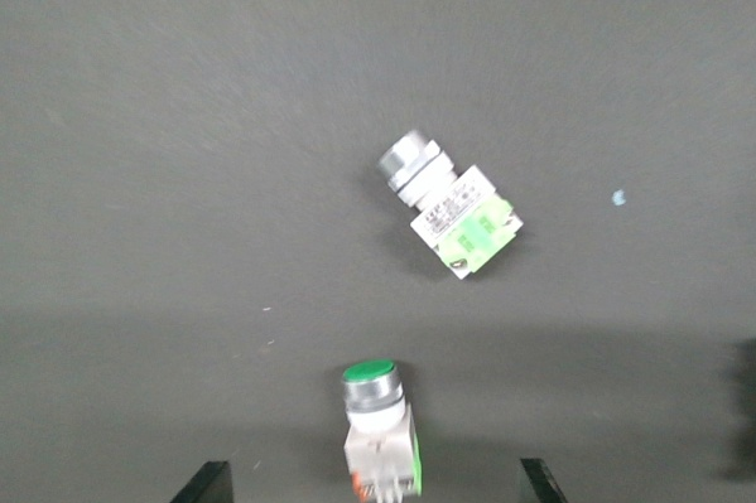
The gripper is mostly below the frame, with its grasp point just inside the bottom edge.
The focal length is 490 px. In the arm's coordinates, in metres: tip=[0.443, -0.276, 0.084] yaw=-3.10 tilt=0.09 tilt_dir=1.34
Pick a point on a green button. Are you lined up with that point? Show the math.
Green button: at (374, 368)
Spot straight below the gripper: (388, 419)
Error right in the image ≈ -0.007 m
Error up in the image ≈ 0.021 m
Image right, in the arm's axes = (cos(yaw), sin(yaw)) = (cos(-3.10), sin(-3.10)) = (-0.999, -0.042)
Image up, in the arm's axes = (-sin(yaw), cos(yaw)) = (0.042, -0.999)
Move = error right · image right + error up · image up = -0.007 · (-0.999, -0.042) + 0.021 · (0.042, -0.999) = (0.008, -0.021) m
Goal = tip + move = (0.443, -0.276) + (0.008, -0.021) = (0.451, -0.297) m
Distance to move = √(0.008² + (-0.021)²) = 0.022 m
Lined up (within 0.02 m)? 0.022 ≥ 0.02, so no
